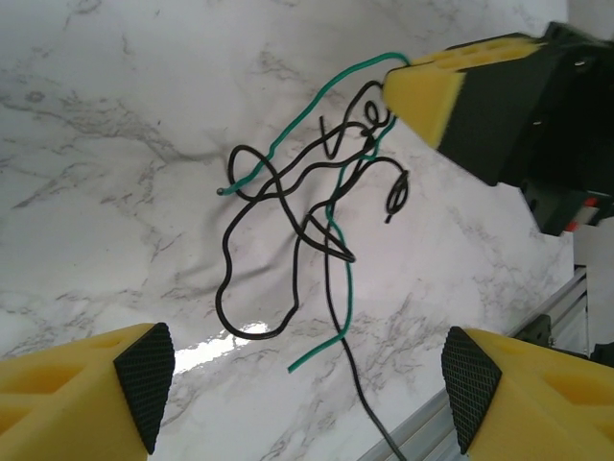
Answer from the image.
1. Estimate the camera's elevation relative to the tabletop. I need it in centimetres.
16.9cm
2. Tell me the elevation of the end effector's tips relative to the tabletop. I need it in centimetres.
9.8cm
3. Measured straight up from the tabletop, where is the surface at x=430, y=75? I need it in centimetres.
8.1cm
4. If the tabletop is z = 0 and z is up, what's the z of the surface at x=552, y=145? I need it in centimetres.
11.6cm
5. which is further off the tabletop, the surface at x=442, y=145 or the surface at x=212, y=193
The surface at x=442, y=145
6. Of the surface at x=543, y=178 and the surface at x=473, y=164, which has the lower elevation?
The surface at x=473, y=164
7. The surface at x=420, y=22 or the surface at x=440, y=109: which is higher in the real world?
The surface at x=440, y=109
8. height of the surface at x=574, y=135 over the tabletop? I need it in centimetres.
12.4cm
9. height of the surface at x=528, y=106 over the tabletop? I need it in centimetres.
11.2cm
